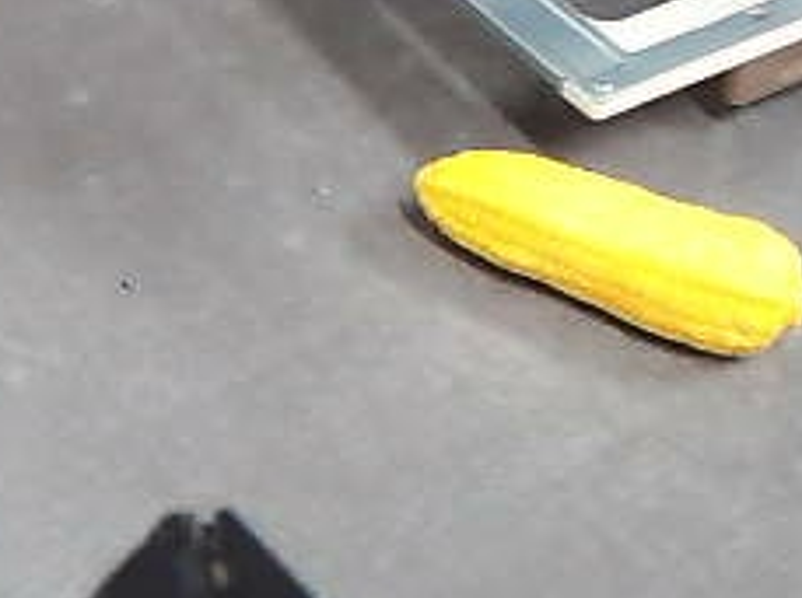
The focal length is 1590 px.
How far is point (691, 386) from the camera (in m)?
0.522
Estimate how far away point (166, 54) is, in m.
0.645
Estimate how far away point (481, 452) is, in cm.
50.4
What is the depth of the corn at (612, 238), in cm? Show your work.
True size ≈ 4.1 cm
Opposite edges: (592, 301), (631, 185)
Size in pixels = √((631 - 592)² + (301 - 185)²) = 122 px
Distance from the camera = focal length · true size / size in pixels = 1590 · 4.1 / 122 = 53.4 cm
